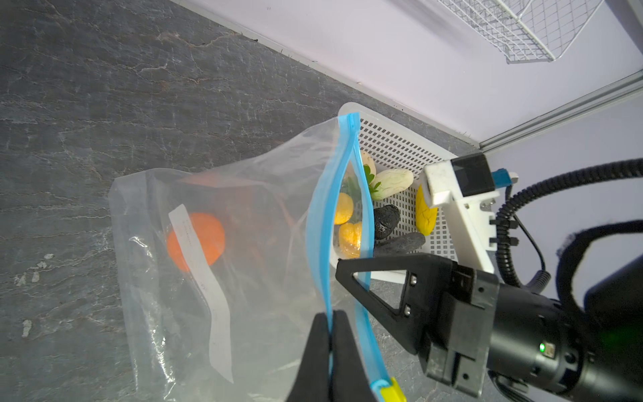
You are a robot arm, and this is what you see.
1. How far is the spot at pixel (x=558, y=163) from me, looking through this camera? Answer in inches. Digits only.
25.0
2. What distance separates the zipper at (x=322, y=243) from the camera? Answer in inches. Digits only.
3.8
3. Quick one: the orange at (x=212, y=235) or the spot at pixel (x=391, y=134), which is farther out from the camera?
spot at pixel (x=391, y=134)
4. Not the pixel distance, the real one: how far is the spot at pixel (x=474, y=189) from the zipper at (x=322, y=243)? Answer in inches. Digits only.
5.5
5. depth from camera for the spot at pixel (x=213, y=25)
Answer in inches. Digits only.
16.3
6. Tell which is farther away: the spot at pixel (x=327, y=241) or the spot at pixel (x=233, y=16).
spot at pixel (x=233, y=16)
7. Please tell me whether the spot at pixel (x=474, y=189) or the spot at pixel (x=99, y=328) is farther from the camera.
spot at pixel (x=99, y=328)
